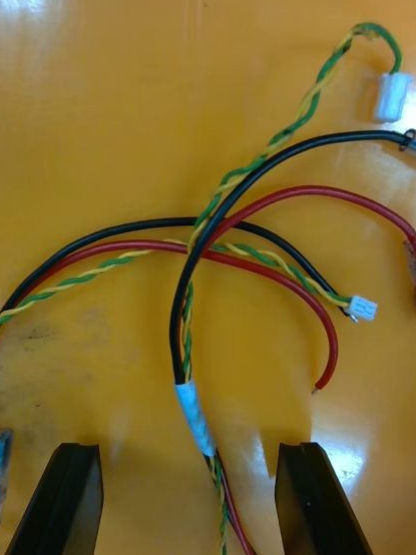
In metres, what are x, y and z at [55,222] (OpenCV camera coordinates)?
(-0.033, -0.012, 0.085)

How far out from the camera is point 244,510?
0.11m

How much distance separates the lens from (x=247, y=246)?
8.4 cm

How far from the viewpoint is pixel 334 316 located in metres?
0.09

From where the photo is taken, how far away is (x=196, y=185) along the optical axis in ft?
0.27

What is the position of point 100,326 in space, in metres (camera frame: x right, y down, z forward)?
(-0.025, 0.011, 0.093)

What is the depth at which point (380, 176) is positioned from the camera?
8.4cm

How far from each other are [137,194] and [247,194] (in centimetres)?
2.3

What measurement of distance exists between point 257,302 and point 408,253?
3.4 cm

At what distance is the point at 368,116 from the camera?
8.0cm

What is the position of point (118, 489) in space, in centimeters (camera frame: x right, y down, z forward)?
(-2.5, 5.9, 11.0)

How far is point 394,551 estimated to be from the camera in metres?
0.12

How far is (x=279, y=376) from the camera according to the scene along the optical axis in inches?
3.90

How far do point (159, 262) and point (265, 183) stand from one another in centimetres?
2.9

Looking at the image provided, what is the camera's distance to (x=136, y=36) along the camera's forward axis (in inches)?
2.89

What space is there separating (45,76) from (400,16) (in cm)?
6.9

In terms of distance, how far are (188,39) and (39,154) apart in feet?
0.12

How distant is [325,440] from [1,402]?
0.09m
